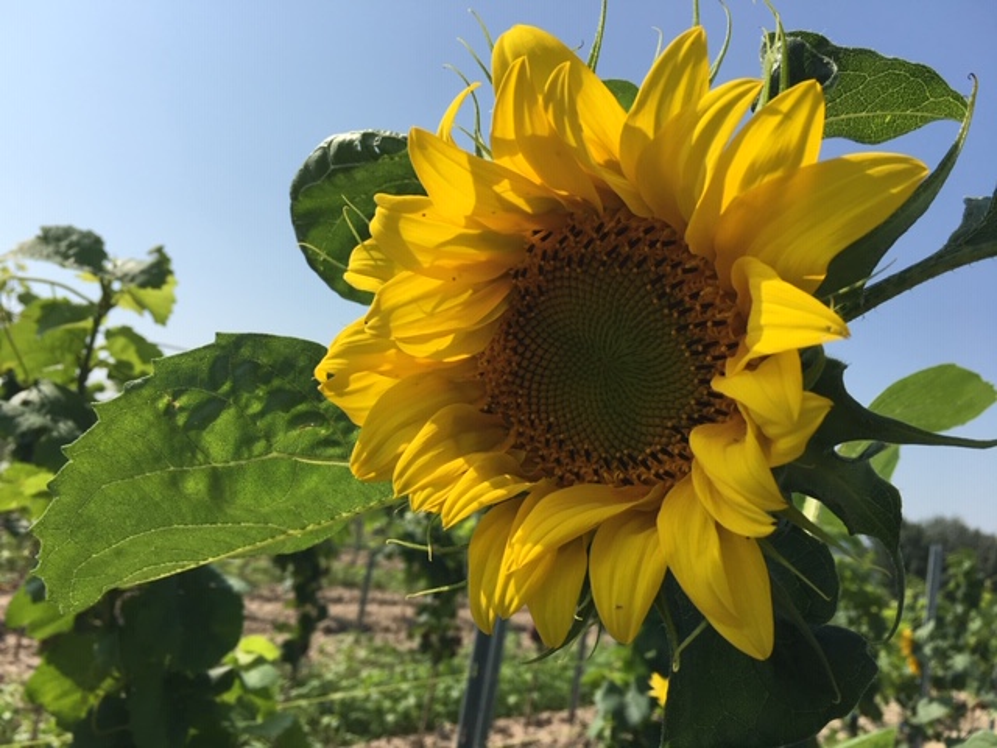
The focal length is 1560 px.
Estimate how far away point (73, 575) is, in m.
0.484
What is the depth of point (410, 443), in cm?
49.1
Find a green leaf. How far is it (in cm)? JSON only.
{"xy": [200, 469], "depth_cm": 49.3}
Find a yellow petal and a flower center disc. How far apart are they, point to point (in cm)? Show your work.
Yellow petal: at (815, 214), depth ≈ 42.4 cm
Flower center disc: at (609, 351), depth ≈ 52.7 cm
Offset across the image ≈ 6.0 cm
Depth offset = 52.7 - 42.4 = 10.3 cm
Straight-line distance = √(offset across the image² + depth offset²) = √(6.0² + 10.3²) = 11.9 cm
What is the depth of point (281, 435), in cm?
50.2
